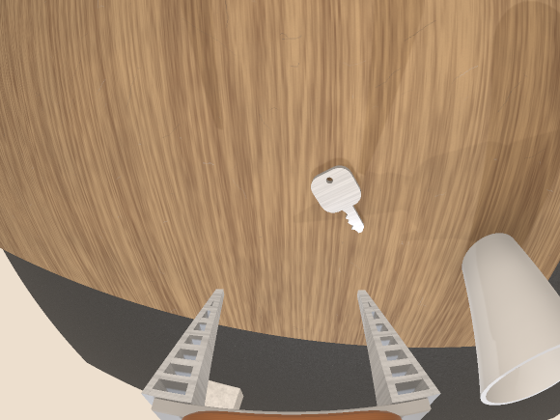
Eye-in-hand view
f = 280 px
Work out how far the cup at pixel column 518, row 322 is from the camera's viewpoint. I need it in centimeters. roughly 9.3 cm
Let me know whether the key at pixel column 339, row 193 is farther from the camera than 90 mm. yes
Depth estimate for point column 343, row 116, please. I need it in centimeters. roughly 14.2 cm
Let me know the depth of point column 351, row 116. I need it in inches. roughly 5.6 in
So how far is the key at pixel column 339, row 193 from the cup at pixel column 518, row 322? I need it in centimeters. roughly 12.2 cm
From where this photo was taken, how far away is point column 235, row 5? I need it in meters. roughly 0.121 m
